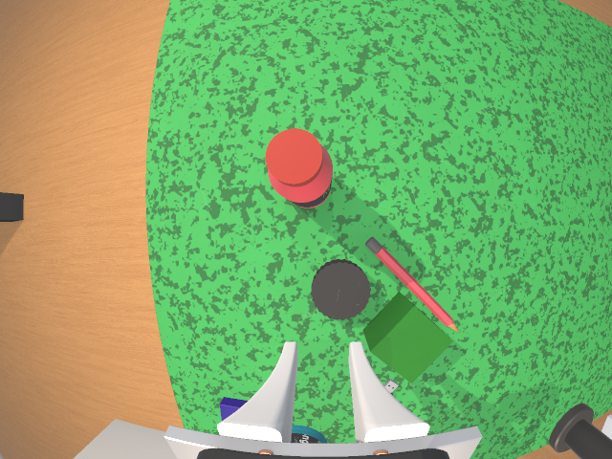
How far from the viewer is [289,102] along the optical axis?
273mm

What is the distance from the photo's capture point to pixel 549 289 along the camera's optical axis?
256mm

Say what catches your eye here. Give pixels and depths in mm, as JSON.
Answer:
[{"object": "cube", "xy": [404, 338], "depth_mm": 218}, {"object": "pencil", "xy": [409, 282], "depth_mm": 259}, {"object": "bottle", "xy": [298, 167], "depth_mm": 149}, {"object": "cap", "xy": [340, 290], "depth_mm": 250}]

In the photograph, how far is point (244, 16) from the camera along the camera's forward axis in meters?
0.27

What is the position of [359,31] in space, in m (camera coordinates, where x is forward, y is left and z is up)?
(0.265, -0.055, 0.218)

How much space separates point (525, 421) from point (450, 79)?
455mm

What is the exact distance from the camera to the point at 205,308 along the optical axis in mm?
283

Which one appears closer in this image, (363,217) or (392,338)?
(392,338)

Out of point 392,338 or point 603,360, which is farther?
point 603,360

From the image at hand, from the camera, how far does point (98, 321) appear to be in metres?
1.20

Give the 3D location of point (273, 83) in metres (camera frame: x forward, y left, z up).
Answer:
(0.273, 0.035, 0.149)

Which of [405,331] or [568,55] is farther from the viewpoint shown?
[568,55]

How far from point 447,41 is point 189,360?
46.4cm

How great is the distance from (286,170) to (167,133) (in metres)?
0.21

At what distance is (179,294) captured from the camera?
0.935 feet

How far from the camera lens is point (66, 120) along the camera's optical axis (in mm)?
1192

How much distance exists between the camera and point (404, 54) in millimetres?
263

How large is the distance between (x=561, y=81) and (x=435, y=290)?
335mm
